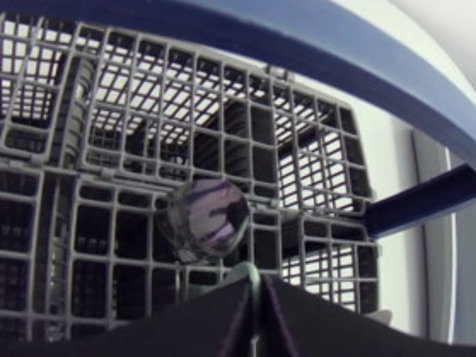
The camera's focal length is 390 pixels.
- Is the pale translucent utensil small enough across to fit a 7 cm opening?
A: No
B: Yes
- B
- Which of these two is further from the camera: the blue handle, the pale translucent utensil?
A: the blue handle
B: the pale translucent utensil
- B
